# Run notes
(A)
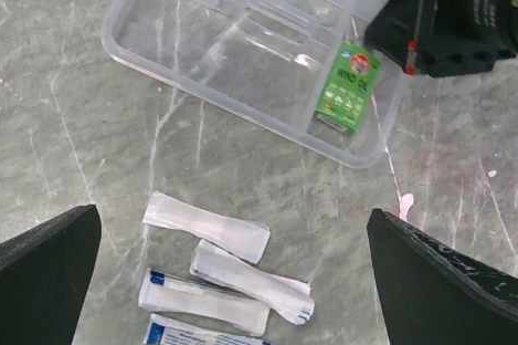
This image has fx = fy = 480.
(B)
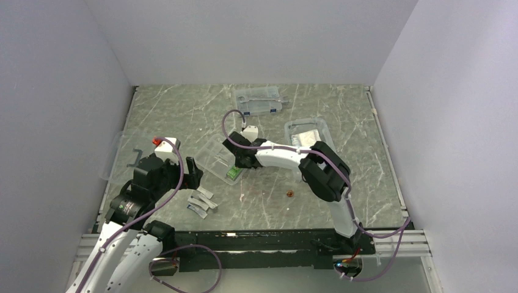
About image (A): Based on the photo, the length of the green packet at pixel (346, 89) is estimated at 2.6 inches.
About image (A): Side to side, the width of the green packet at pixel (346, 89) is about 1.4 inches.
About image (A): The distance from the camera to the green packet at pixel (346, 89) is 13.8 inches.
